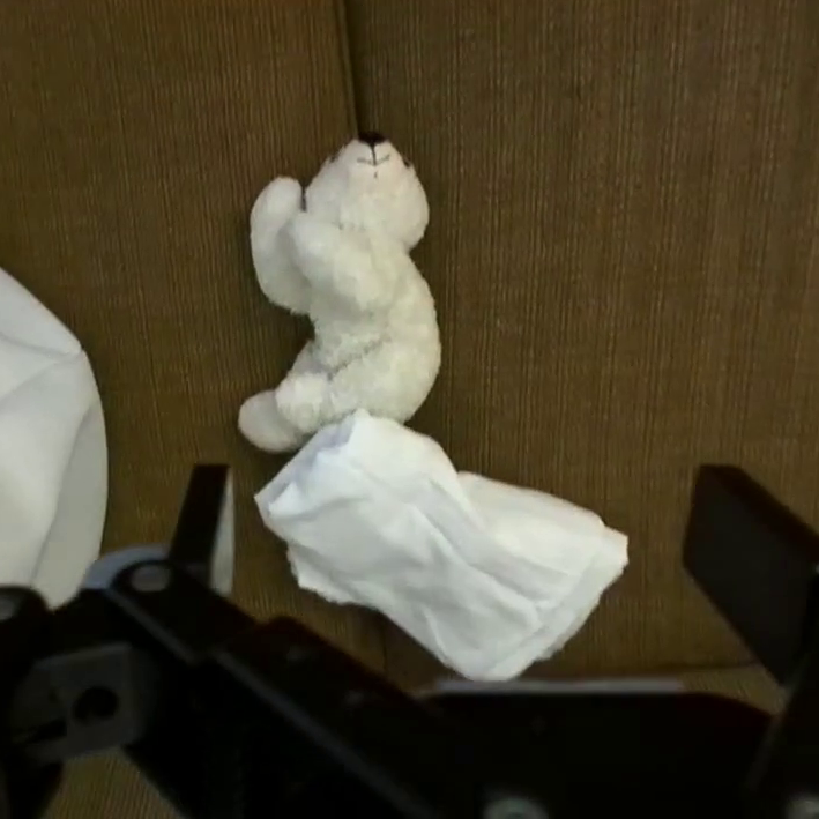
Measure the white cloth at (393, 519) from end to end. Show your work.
Actual size ≈ 19.4 cm
Opposite edges: (289, 462), (581, 623)
Apparent size = √((581 − 289)² + (623 − 462)²) = 333 px
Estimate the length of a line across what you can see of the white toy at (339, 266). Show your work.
Actual size ≈ 14.9 cm
Opposite edges: (339, 151), (339, 421)
Apparent size = 421 − 151 = 270 px
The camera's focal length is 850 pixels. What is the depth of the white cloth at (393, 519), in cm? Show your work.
Distance from the camera = focal length × actual size ÷ apparent size = 850 × 19.4 ÷ 333 = 49.5 cm
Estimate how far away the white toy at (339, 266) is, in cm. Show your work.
Distance from the camera = focal length × actual size ÷ apparent size = 850 × 14.9 ÷ 270 = 46.9 cm
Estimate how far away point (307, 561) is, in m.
0.531
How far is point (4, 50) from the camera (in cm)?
51.6
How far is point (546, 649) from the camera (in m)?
0.505
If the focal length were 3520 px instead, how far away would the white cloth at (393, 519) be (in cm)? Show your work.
Distance from the camera = focal length × actual size ÷ apparent size = 3520 × 19.4 ÷ 333 = 205.1 cm
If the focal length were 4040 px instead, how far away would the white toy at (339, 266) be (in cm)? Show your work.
Distance from the camera = focal length × actual size ÷ apparent size = 4040 × 14.9 ÷ 270 = 222.9 cm
